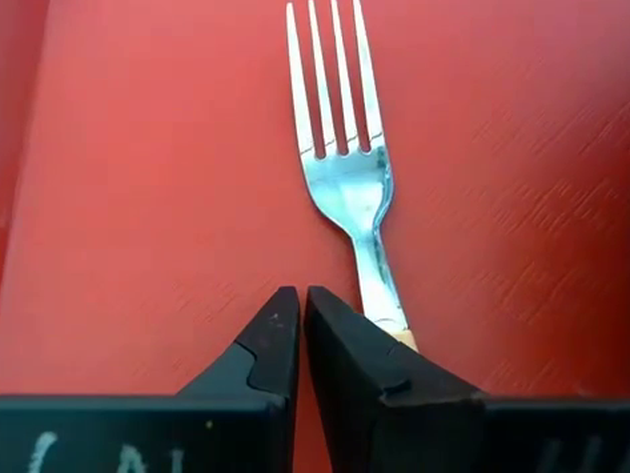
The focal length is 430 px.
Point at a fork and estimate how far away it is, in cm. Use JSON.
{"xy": [350, 179], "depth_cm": 11.0}
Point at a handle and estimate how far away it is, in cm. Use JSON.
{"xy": [382, 305], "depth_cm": 9.8}
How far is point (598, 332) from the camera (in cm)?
9.2
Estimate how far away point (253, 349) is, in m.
0.071
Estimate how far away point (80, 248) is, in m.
0.127
